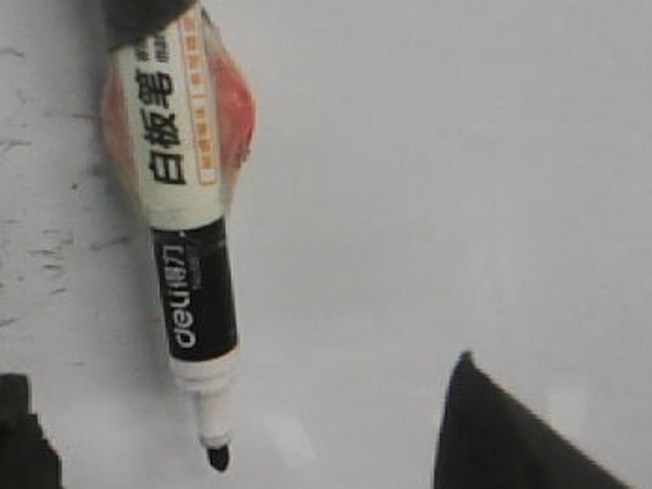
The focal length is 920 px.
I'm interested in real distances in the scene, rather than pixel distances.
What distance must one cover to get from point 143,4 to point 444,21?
2.59 inches

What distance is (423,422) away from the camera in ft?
0.74

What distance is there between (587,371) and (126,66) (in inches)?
5.36

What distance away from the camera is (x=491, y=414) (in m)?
0.11

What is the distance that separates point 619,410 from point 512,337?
38 mm

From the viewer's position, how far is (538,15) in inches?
7.53

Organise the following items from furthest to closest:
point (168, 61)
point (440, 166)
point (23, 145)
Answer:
point (440, 166), point (23, 145), point (168, 61)

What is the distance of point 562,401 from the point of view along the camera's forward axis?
23.2 centimetres

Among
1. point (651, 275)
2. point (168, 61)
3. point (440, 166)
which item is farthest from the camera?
point (651, 275)

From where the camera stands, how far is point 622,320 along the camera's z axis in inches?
8.88

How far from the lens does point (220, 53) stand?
0.551ft

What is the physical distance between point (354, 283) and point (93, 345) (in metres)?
0.06

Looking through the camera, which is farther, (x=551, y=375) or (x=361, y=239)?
(x=551, y=375)

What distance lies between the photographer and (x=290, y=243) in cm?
20.0

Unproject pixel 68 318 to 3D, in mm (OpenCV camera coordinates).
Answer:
(-55, 16, 196)

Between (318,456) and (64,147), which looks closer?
(64,147)

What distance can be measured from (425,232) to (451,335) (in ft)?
0.09

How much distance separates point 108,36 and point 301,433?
0.355 ft

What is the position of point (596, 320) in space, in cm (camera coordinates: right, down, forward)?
(6.3, 1.8, 22.4)

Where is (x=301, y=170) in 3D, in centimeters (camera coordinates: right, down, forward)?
(-0.5, -1.6, 19.4)

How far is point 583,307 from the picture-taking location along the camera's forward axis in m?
0.22

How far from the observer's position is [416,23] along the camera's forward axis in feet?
0.61
